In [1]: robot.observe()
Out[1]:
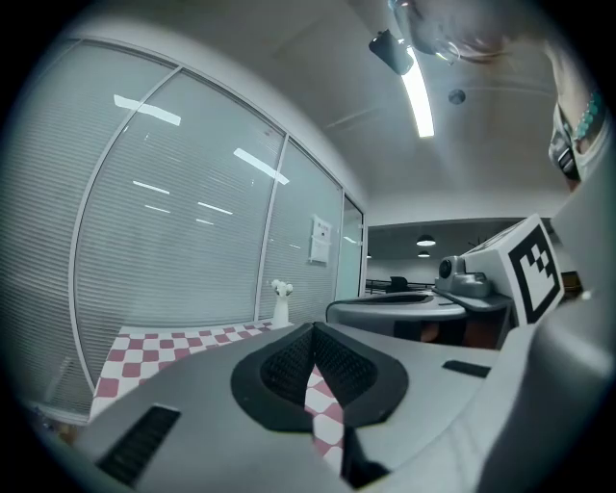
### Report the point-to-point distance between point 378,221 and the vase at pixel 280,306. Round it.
246cm

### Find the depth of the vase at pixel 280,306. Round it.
79cm

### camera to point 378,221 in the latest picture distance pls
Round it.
259cm

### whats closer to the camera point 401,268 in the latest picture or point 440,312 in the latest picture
point 440,312 in the latest picture

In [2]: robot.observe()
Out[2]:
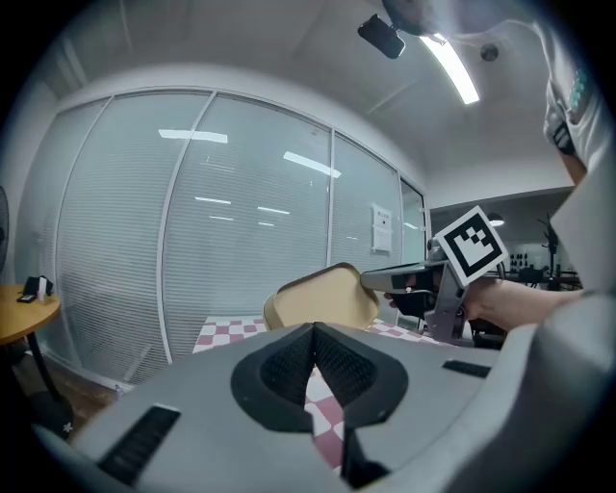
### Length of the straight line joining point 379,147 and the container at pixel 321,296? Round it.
209cm

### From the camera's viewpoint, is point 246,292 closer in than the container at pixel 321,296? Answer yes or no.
no

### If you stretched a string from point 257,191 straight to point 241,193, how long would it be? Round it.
11cm

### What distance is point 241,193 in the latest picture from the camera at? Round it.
83cm

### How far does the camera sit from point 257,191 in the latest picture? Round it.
88cm

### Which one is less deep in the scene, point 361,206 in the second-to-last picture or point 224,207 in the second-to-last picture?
point 224,207 in the second-to-last picture

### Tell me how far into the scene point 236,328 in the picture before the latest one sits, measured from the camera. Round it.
74cm

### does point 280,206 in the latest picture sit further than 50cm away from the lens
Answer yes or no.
yes

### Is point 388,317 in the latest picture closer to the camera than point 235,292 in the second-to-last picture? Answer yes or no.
no

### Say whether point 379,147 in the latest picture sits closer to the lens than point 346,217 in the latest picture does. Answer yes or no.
no

